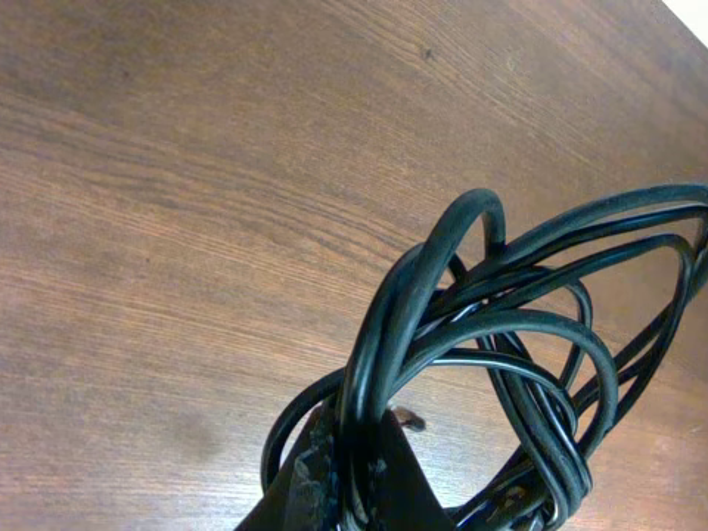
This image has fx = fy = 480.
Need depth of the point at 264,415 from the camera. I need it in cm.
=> Around 32.1 cm
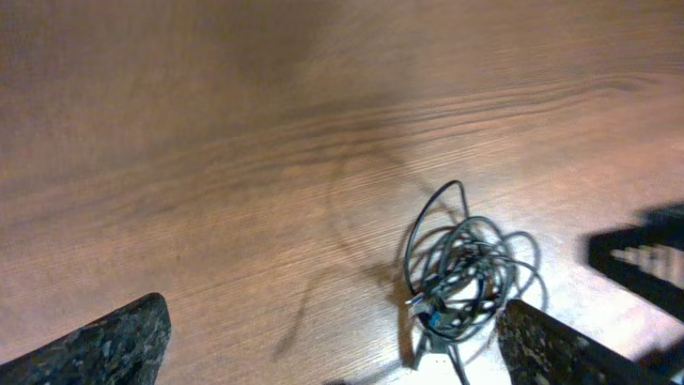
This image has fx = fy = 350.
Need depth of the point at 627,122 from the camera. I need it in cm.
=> Around 40.7 cm
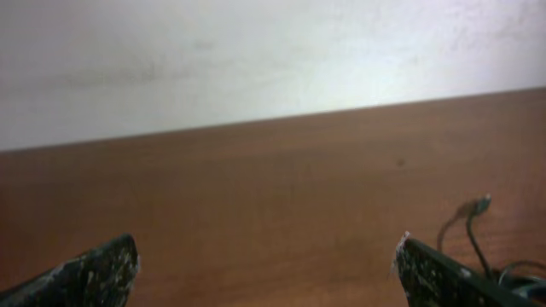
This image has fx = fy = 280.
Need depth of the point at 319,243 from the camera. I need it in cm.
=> Around 31.2 cm
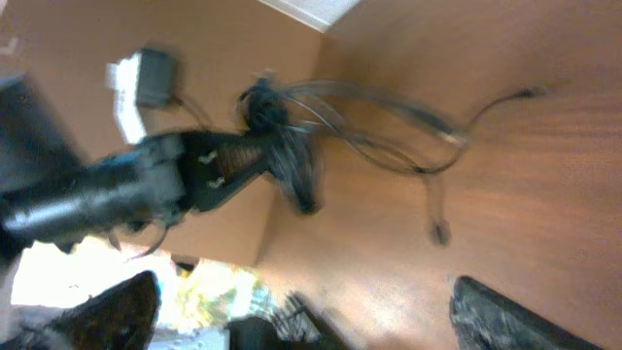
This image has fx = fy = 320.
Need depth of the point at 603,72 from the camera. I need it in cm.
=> Around 26.4 cm
